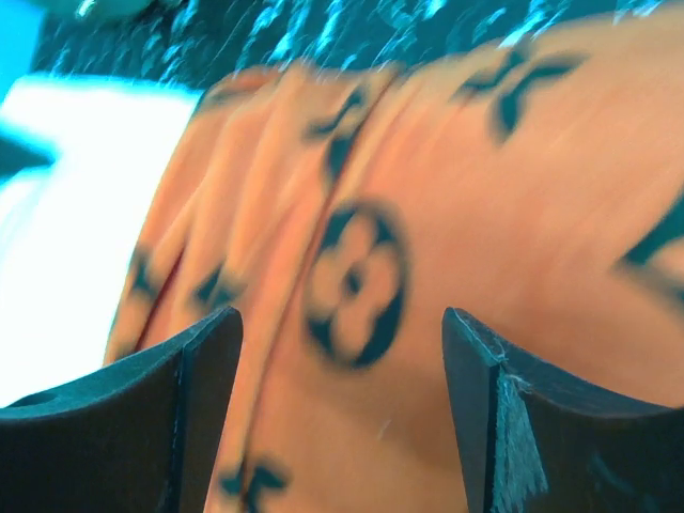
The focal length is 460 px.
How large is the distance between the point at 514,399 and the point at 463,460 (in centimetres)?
4.9

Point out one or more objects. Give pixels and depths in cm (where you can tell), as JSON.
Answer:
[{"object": "pillow", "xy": [60, 267]}, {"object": "orange fabric", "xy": [509, 235], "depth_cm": 15.8}]

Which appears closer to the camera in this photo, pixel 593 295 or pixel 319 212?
pixel 593 295

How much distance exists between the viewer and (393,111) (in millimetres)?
184

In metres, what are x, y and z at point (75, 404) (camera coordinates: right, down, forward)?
(-0.040, 0.022, 0.071)

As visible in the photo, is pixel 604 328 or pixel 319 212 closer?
pixel 604 328

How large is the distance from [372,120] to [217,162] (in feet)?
0.264

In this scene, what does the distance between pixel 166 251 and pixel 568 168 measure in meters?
0.181

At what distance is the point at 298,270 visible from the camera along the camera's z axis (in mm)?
194

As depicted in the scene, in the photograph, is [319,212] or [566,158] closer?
[566,158]

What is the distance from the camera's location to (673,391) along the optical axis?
0.430ft

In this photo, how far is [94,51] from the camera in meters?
0.607

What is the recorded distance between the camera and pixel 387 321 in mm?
175

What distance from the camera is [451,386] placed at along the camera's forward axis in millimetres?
130

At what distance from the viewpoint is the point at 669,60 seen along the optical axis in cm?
14.6

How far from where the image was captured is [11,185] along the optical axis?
0.361m

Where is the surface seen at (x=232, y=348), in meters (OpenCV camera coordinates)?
(-0.032, 0.027, 0.139)

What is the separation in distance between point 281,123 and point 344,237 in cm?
6.4
